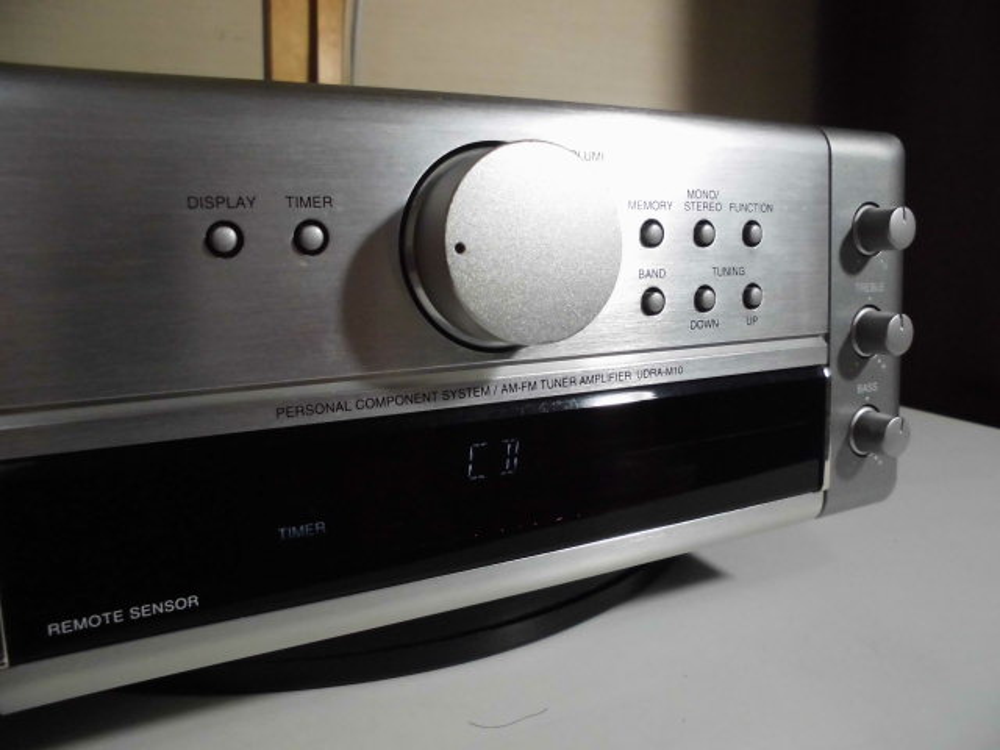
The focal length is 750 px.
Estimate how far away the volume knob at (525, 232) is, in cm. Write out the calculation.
Endpoints: (402, 243), (622, 243)
Real span ≈ 3.9 cm
Span in pixels = 622 − 402 = 220 px
Depth = focal length × real span ÷ span in pixels = 750 × 3.9 ÷ 220 = 13.3 cm
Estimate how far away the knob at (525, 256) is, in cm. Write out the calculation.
Endpoints: (402, 244), (622, 244)
Real span ≈ 3.9 cm
Span in pixels = 622 − 402 = 220 px
Depth = focal length × real span ÷ span in pixels = 750 × 3.9 ÷ 220 = 13.3 cm
